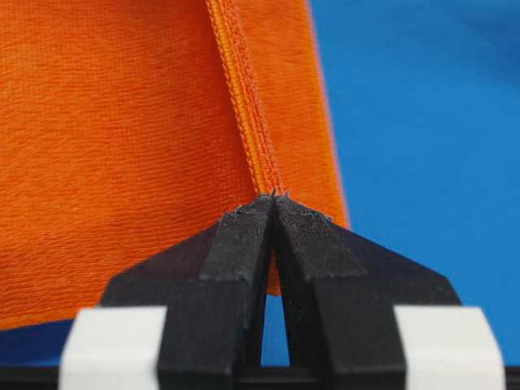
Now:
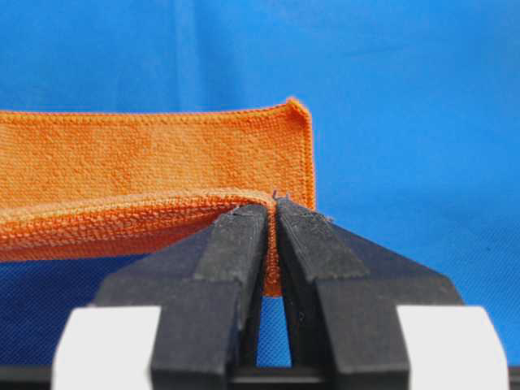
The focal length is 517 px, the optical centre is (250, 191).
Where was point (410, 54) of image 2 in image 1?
out of view
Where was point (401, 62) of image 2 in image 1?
out of view
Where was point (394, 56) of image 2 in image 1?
out of view
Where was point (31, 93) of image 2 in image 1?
out of view
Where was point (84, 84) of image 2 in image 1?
out of view
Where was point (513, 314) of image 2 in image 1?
[443, 63]
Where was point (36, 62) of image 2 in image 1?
out of view
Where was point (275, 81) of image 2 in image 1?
out of view
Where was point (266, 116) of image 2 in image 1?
out of view
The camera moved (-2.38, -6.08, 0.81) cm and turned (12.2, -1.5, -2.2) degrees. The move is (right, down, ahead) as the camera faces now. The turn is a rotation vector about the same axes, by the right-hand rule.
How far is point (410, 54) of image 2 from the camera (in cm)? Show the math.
Match in image 1: out of view, so can't triangulate
Depth by eye ≈ 29.3 cm
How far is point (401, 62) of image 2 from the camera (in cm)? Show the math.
Match in image 1: out of view, so can't triangulate
Depth by eye ≈ 29.0 cm
